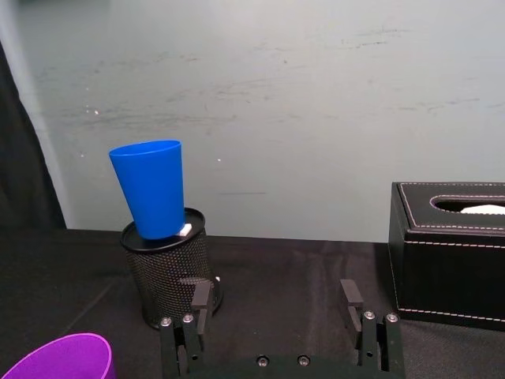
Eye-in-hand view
The blue cup seen at x=147, y=167 measures 5.0 centimetres across.
When the purple cup seen at x=81, y=355 and the blue cup seen at x=147, y=167 are compared by distance to the camera, the closer is the purple cup.
At full length, the blue cup seen at x=147, y=167 measures close to 9.4 centimetres.
